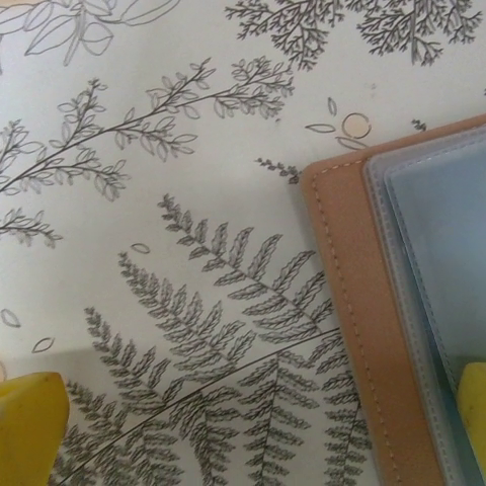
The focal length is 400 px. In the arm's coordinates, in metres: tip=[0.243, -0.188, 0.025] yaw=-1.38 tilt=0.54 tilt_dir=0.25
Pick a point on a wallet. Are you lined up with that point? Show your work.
Wallet: at (443, 225)
Going straight down, the gripper lands at: (263, 375)
Gap right in the picture ≈ 0.047 m
Gap up in the picture ≈ 0.038 m
Picture right, in the arm's axes = (cos(yaw), sin(yaw)) = (cos(-1.38), sin(-1.38)) = (0.190, -0.982)
Picture up, in the arm's axes = (-sin(yaw), cos(yaw)) = (0.982, 0.190)
Move = gap right × picture right + gap up × picture up = 0.047 × (0.190, -0.982) + 0.038 × (0.982, 0.190) = (0.046, -0.039) m
Goal = tip + move = (0.243, -0.188) + (0.046, -0.039) = (0.289, -0.227) m
Distance to move = √(0.046² + (-0.039)²) = 0.060 m
Lined up (within 0.02 m)? 0.060 ≥ 0.02, so no
